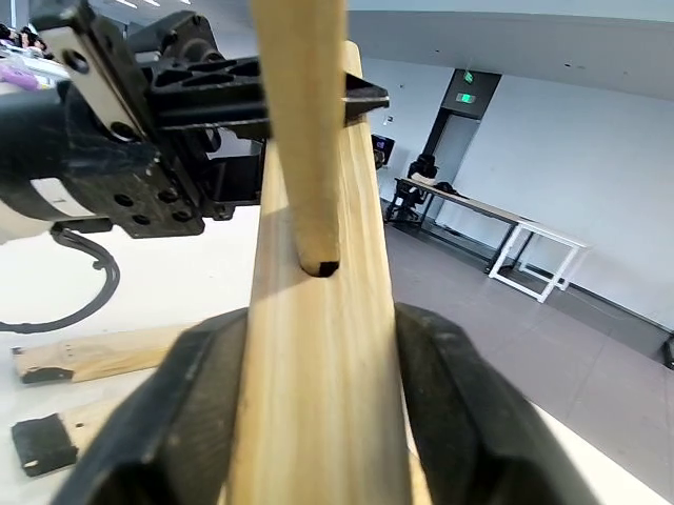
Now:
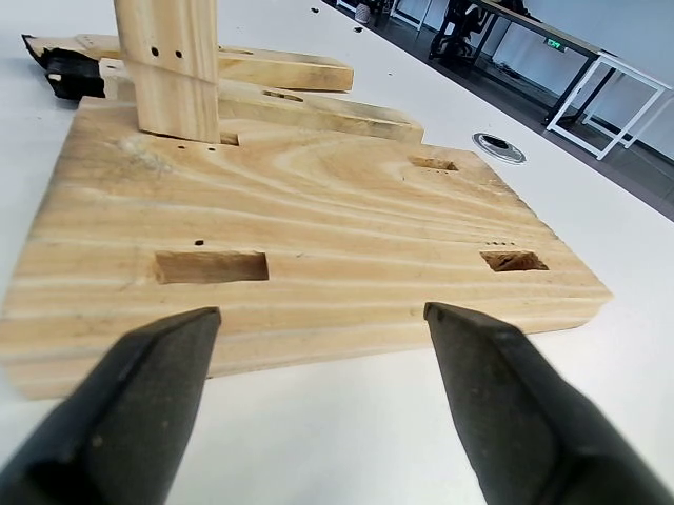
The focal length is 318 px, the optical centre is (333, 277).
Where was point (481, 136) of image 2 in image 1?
hidden
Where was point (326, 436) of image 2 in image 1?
out of view
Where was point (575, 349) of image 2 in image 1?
out of view
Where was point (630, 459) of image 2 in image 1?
on the gripper
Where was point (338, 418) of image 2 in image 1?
out of view
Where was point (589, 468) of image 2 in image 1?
on the gripper
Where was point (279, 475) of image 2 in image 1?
out of view
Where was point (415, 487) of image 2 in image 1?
out of view
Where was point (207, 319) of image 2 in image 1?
on the gripper
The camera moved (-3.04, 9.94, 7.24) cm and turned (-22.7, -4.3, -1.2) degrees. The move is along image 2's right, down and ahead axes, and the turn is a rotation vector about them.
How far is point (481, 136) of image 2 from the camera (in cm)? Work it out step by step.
Match in image 1: hidden, so can't triangulate
Depth by eye: about 38.3 cm
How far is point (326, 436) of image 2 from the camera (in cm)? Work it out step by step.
Match in image 1: out of view, so can't triangulate
Depth by eye: about 12.0 cm
